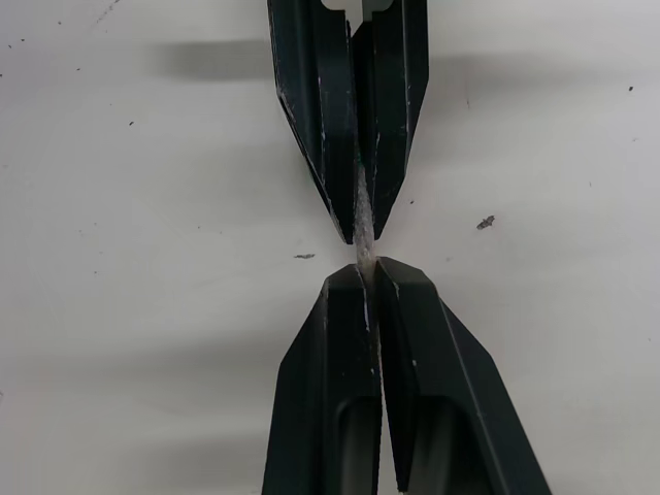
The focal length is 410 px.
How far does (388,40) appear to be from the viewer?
86 millimetres

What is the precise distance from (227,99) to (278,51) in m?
0.06

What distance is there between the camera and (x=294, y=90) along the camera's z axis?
85 mm

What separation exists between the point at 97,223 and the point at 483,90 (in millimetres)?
135

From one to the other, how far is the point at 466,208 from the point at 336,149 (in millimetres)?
63

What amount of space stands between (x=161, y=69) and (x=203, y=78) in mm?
15

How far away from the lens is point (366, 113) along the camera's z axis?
3.61 inches

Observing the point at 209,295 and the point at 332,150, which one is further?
the point at 209,295

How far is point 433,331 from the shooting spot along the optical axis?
6.8cm

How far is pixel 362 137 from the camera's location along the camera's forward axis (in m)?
0.10

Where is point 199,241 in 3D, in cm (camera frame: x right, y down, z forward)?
(-4.0, -0.1, 12.4)

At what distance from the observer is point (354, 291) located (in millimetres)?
78

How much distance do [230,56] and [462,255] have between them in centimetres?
10.3

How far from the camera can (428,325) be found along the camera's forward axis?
68 millimetres

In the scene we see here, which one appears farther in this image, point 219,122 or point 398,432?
point 219,122

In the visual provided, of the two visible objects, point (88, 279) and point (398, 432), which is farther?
point (88, 279)

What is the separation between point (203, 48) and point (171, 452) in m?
0.13

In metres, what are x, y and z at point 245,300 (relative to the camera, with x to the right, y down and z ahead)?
(-0.025, 0.017, 0.121)

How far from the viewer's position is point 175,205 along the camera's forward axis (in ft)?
0.41

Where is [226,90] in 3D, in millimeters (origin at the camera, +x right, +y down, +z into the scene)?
(-35, -52, 135)

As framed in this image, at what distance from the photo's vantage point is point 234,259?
12.3 cm
